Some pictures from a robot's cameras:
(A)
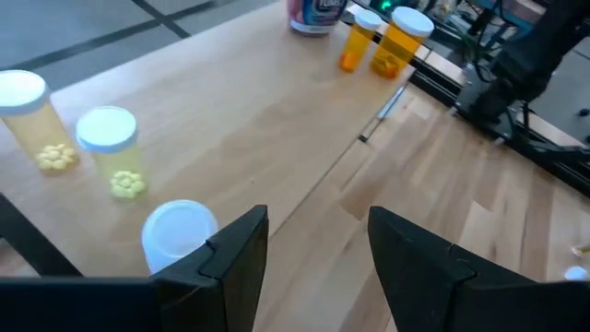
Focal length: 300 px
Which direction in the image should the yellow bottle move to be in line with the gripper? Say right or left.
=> left
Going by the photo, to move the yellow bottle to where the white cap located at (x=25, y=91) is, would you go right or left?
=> left
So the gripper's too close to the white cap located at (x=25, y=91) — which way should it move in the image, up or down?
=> down
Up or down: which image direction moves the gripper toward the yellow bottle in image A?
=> up
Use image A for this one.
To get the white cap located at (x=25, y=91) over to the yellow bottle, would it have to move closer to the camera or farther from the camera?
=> farther
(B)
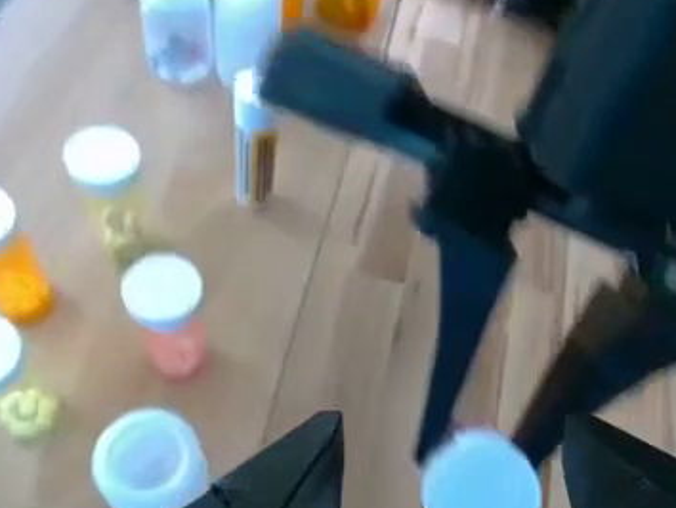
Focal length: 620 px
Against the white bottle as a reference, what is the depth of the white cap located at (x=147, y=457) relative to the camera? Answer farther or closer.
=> closer
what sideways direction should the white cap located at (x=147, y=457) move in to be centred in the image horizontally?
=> right
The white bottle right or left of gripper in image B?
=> left
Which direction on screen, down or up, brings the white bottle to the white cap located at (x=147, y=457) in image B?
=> down
